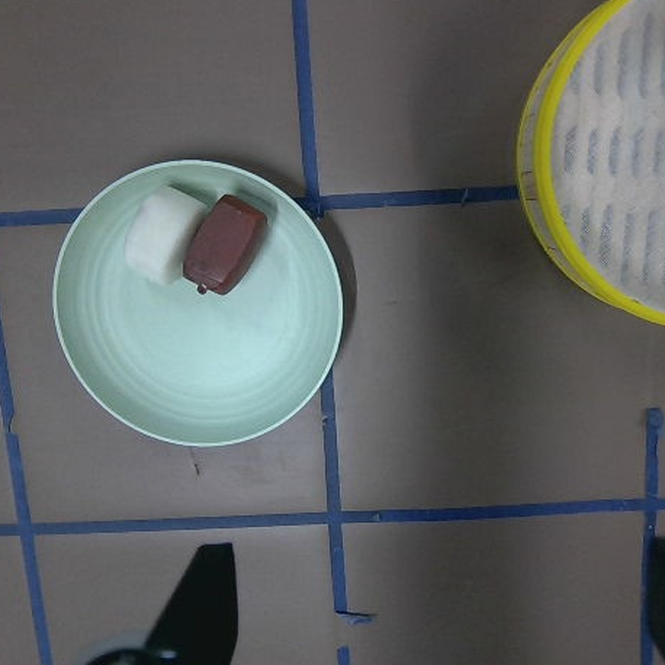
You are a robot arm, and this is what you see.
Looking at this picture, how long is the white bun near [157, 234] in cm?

6.2 centimetres

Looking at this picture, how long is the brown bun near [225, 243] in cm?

6.7 centimetres

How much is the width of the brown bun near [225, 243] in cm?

4.1 centimetres

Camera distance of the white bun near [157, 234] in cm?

44.5 centimetres

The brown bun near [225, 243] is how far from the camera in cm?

44.2 centimetres

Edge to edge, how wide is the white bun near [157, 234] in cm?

3.9 centimetres

